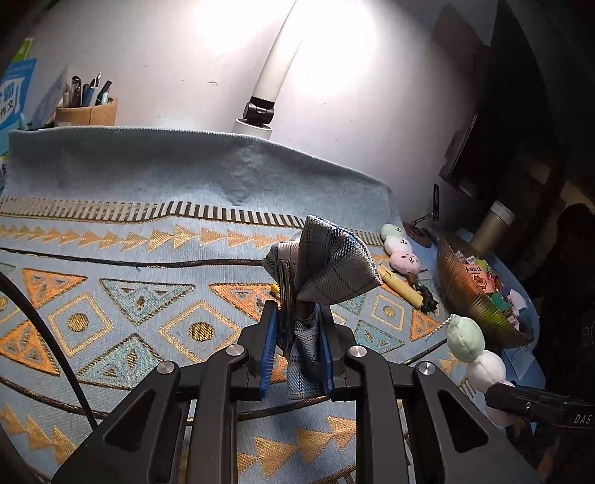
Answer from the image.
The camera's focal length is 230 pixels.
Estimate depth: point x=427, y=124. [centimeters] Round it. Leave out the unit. 37
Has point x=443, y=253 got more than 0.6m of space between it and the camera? No.
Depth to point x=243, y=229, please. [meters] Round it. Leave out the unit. 0.23
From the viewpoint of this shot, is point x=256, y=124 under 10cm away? No.
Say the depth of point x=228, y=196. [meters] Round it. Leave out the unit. 0.26
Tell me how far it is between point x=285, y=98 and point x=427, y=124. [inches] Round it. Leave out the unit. 12
